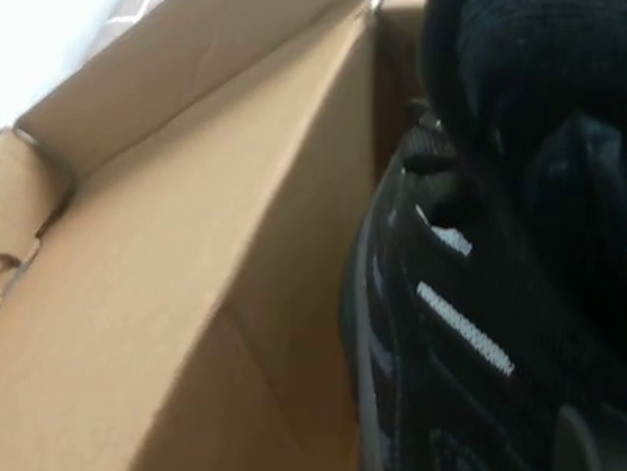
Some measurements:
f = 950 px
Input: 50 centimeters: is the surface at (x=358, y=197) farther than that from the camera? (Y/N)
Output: N.
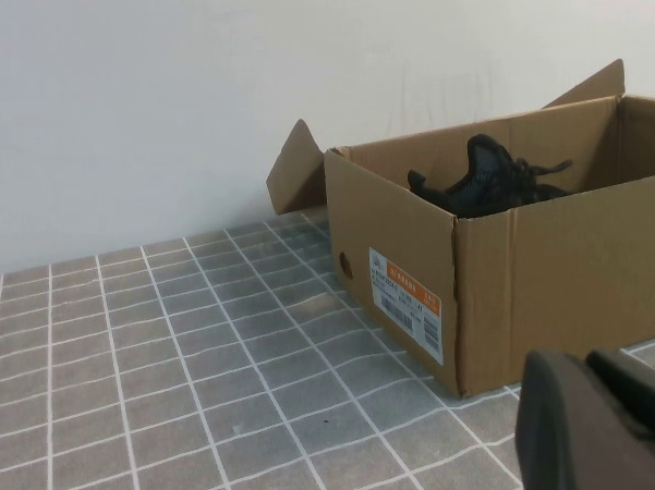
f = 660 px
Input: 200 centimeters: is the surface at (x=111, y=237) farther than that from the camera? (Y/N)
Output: N.
